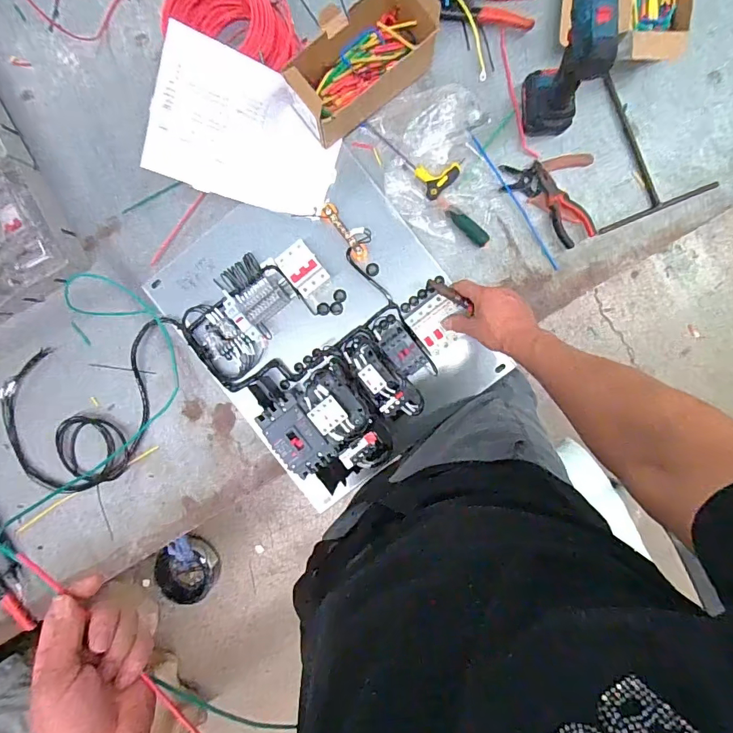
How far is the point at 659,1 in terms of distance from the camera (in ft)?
2.221

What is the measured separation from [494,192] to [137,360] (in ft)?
2.184

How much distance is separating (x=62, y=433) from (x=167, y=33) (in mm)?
667

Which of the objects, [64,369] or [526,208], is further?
[64,369]

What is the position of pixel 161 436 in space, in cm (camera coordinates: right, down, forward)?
(-36.4, 12.4, 79.4)

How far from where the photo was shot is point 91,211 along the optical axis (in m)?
0.796

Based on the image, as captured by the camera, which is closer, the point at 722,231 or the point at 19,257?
the point at 19,257

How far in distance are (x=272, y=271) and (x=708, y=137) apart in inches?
28.84

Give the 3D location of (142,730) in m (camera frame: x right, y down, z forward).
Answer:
(-0.177, 0.288, 0.353)

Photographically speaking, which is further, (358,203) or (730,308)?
(730,308)

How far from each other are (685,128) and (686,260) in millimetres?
695

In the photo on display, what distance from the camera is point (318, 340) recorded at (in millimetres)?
759

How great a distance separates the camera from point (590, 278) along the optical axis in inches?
28.95

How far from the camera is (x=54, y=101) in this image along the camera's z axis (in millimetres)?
780

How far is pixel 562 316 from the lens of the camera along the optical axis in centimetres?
131.9

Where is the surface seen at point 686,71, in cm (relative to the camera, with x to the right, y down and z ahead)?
(49.6, -45.7, 68.9)

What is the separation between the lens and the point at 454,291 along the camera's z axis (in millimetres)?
650

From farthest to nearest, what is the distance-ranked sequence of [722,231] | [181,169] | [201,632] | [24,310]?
[201,632] → [722,231] → [24,310] → [181,169]

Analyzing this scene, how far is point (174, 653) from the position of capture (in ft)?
4.582

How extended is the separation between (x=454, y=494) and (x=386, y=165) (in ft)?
1.783

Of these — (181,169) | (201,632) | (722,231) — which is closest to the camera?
(181,169)

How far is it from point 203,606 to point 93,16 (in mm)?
1498

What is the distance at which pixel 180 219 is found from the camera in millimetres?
767
